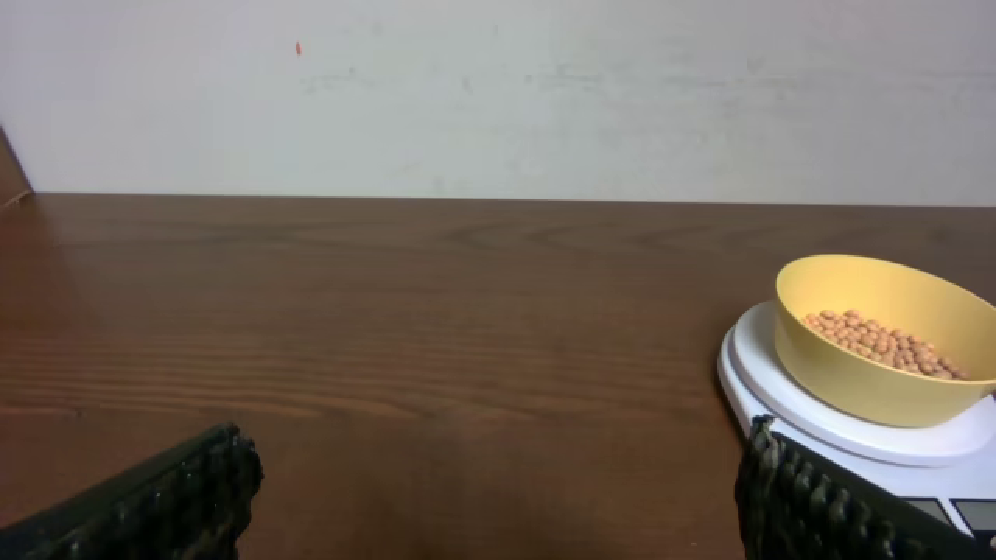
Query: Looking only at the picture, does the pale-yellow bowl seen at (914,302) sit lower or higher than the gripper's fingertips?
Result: higher
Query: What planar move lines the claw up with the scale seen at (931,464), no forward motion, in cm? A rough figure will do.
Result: right: 23 and down: 13
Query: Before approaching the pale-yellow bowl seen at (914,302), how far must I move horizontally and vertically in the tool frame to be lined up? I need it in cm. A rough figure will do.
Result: right: 25 and down: 8
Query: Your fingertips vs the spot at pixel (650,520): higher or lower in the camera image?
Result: higher
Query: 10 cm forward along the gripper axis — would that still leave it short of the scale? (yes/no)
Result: yes
